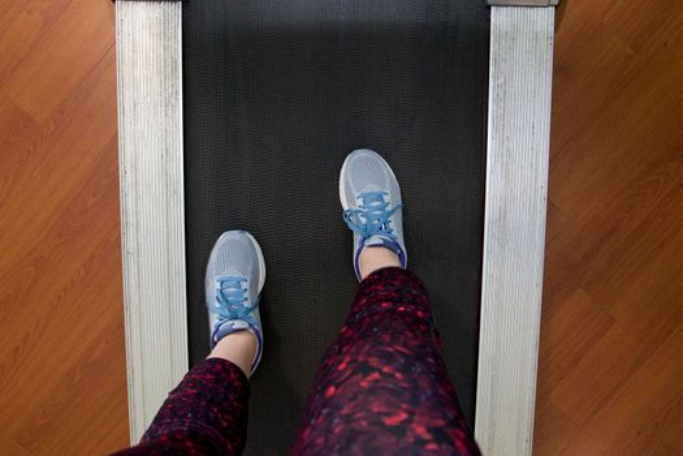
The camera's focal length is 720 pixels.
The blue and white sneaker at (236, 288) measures 10 cm across.
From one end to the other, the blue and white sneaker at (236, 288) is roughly 26 cm.
